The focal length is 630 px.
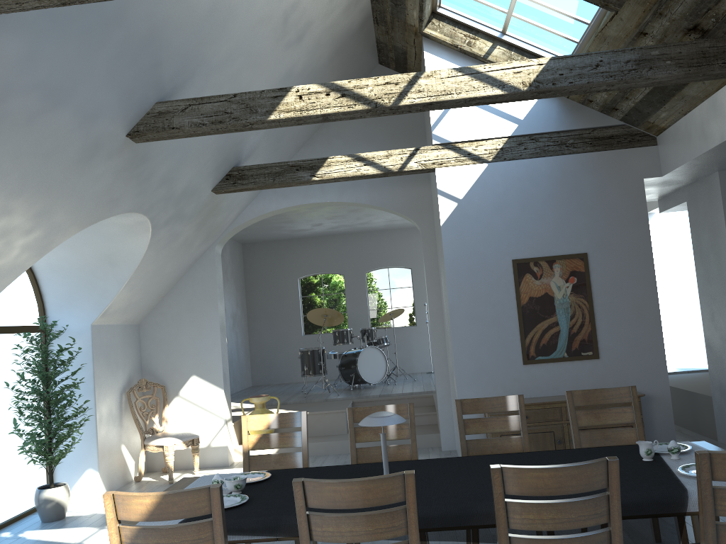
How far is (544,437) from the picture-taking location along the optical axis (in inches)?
228

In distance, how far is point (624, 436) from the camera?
13.7 ft

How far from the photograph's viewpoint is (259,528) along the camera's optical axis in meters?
2.79

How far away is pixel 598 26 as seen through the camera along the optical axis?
5.30 m

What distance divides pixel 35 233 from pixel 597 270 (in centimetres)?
499

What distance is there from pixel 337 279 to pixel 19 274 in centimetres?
841

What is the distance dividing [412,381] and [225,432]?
413 cm

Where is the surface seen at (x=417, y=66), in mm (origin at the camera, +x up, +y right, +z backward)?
(2411, 635, -7359)

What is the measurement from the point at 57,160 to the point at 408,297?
363 inches

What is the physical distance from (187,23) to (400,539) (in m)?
3.49

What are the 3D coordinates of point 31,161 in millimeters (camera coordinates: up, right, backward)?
(704, -2117, -4016)

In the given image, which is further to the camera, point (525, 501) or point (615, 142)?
point (615, 142)

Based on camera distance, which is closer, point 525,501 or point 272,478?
point 525,501

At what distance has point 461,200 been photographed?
6370 mm

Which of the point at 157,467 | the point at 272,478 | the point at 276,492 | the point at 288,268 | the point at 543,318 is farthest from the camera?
the point at 288,268

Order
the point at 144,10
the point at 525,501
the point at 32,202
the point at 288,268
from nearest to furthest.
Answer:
1. the point at 525,501
2. the point at 144,10
3. the point at 32,202
4. the point at 288,268

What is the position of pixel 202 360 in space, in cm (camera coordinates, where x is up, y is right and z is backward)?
(-109, -198, -774)

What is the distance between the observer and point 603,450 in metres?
3.55

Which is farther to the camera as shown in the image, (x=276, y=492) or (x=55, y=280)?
(x=55, y=280)

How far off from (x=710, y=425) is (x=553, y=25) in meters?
4.58

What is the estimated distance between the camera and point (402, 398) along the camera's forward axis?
9.12m

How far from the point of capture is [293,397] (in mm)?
10054

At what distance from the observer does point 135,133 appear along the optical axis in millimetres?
4626
